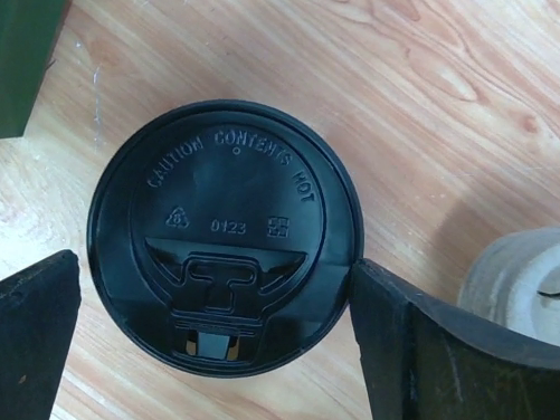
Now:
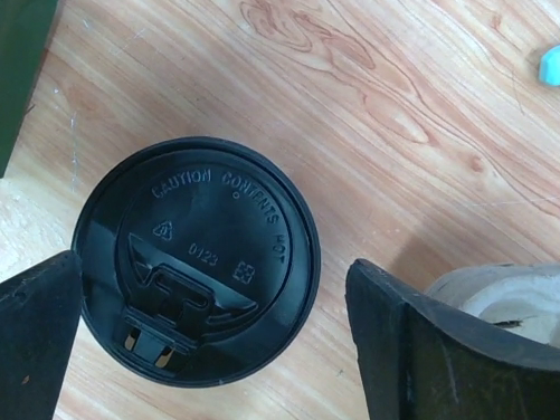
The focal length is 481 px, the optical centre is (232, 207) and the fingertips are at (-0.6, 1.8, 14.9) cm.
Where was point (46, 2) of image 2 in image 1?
out of view
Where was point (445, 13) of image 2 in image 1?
out of view
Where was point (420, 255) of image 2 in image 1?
[467, 222]
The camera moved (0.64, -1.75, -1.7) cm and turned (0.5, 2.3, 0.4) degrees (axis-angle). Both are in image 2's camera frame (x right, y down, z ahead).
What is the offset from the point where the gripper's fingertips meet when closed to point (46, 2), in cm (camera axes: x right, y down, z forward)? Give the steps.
Match in image 1: out of view, so can't triangulate
Estimated depth ≈ 24.2 cm
Right of the camera = (x - centre x) * depth / focal length = (46 - 232) * 24.2 / 481 = -9.4 cm
Down from the camera = (y - centre y) * depth / focal length = (2 - 207) * 24.2 / 481 = -10.3 cm
Offset = (right, down, depth) - fingertips = (-9.4, -10.3, 24.2) - (-0.6, 1.8, 14.9) = (-8.8, -12.1, 9.3) cm
Between the fingers? no
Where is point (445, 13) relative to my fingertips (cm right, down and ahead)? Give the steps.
Match in image 1: out of view, so can't triangulate
Estimated depth ≈ 27.2 cm
Right of the camera ≈ 12.2 cm
Down from the camera ≈ -11.1 cm
Offset = (right, down, depth) - fingertips = (12.2, -11.1, 27.2) - (-0.6, 1.8, 14.9) = (12.8, -12.9, 12.3) cm
Between the fingers? no
